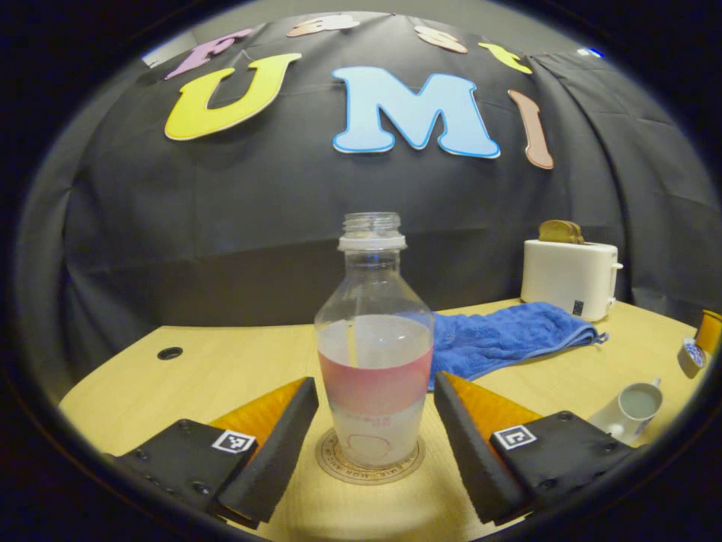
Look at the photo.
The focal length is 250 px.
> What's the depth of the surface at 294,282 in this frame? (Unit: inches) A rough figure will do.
approx. 18 in
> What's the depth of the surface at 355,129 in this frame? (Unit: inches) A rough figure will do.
approx. 16 in
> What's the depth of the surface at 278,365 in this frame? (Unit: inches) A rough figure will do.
approx. 13 in
